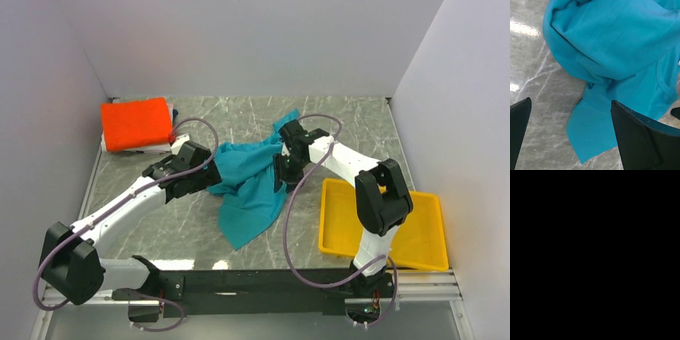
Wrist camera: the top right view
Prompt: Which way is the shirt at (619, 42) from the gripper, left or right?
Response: Right for the shirt at (619, 42).

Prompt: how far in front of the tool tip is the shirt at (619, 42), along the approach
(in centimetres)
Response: Roughly 9.7 centimeters.

